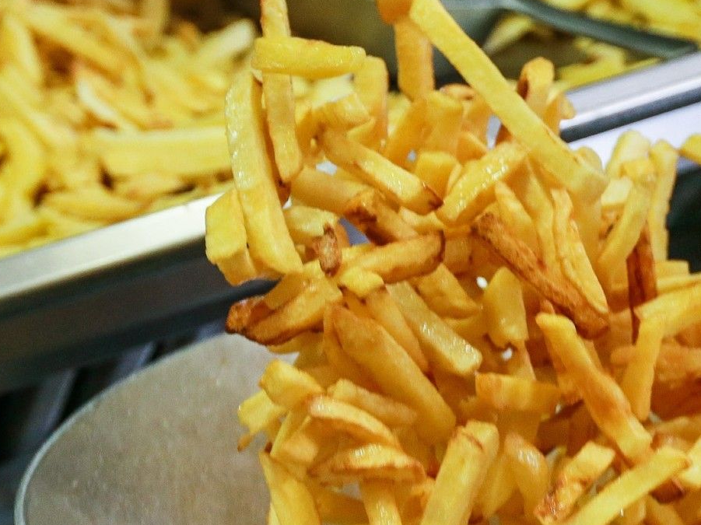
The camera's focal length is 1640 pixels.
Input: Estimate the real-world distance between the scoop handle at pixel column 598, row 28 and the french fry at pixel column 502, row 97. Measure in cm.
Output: 37.7 centimeters.
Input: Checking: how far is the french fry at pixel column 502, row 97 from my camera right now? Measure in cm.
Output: 54.7 centimeters.
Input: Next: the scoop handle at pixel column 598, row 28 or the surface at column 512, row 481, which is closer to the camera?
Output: The surface at column 512, row 481.
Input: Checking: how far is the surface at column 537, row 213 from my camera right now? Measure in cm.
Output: 54.5 centimeters.
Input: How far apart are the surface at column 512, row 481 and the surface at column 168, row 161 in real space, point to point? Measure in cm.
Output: 33.2 centimeters.
